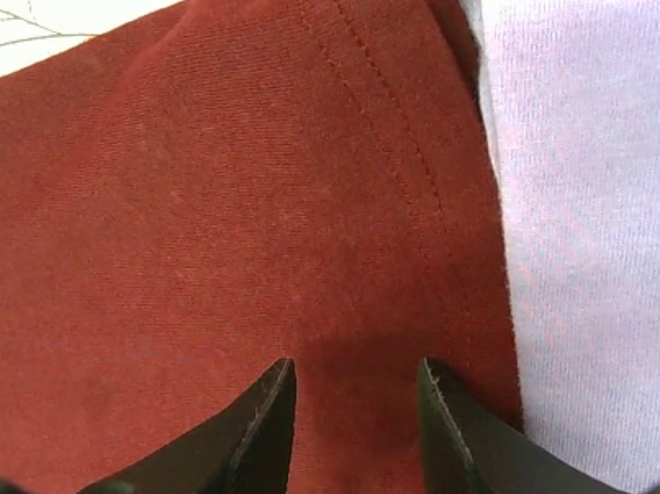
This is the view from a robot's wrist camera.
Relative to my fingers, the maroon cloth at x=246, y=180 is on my left.
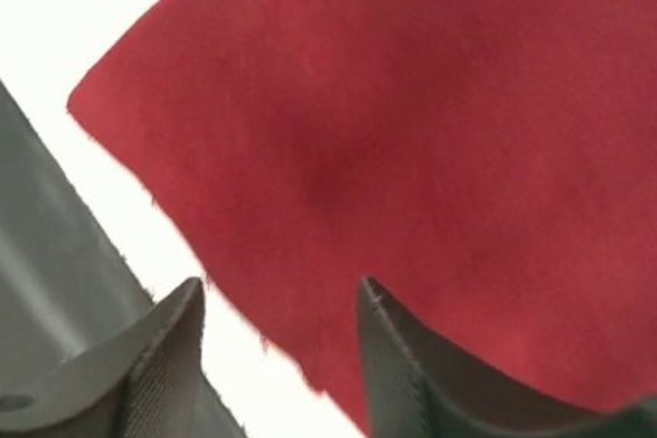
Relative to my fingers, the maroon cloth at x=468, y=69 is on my right.
